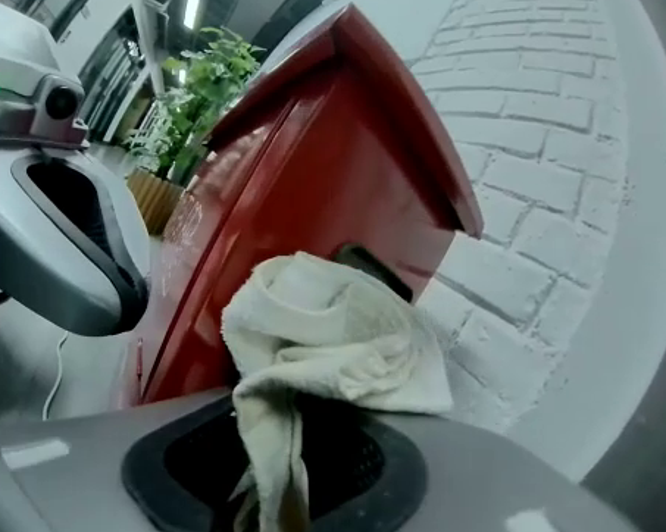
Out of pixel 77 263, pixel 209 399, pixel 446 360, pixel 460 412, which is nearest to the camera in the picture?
pixel 77 263

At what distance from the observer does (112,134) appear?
118.65 inches

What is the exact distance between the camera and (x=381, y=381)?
7.2 centimetres

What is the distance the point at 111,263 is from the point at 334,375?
3.55 inches

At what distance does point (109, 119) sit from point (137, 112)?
676mm

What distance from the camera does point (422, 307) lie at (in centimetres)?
25.5

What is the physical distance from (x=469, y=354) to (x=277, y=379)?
0.700ft

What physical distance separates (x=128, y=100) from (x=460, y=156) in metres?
6.39

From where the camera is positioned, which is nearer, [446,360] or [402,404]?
[402,404]

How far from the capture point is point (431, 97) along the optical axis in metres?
0.35

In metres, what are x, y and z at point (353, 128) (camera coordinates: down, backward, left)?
(-0.069, -0.104, -0.013)

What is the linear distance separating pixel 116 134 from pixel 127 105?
0.73m

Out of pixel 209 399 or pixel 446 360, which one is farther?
pixel 446 360

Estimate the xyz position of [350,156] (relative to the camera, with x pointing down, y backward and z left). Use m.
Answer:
(-0.054, -0.107, -0.010)

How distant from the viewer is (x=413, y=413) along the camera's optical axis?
0.07 meters

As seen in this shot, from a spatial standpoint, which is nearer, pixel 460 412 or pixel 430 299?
pixel 460 412

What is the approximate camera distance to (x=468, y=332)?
0.705 feet

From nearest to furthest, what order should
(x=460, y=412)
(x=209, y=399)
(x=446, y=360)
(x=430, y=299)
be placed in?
(x=209, y=399)
(x=460, y=412)
(x=446, y=360)
(x=430, y=299)

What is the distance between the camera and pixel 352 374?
7.0cm

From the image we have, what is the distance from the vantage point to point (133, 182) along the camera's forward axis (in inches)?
42.02

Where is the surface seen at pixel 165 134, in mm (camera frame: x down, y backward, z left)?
(-891, -1065, 1040)

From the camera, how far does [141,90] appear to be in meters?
3.06
